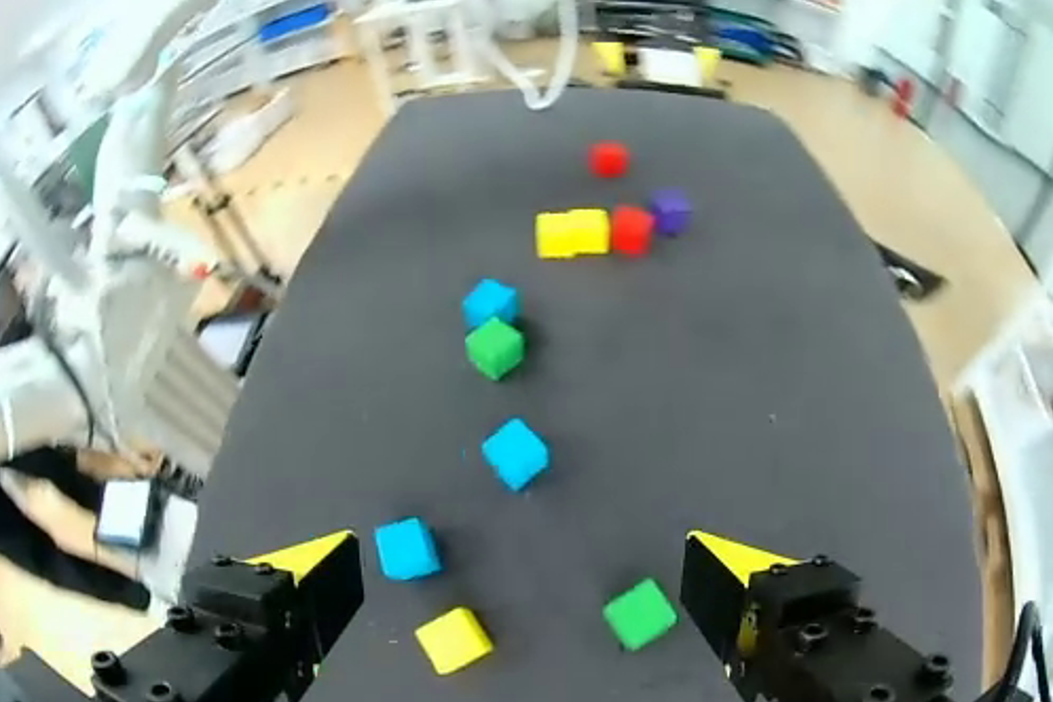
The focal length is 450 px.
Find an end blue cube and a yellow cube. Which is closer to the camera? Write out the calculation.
End blue cube: at (493, 301), depth ≈ 34.7 cm
Yellow cube: at (451, 639), depth ≈ 21.5 cm
Comparison: 21.5 < 34.7
Answer: yellow cube
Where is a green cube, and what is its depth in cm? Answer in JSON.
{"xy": [639, 614], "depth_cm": 22.1}
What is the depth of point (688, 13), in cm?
36.3
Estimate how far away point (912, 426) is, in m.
0.299
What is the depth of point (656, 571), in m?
0.260
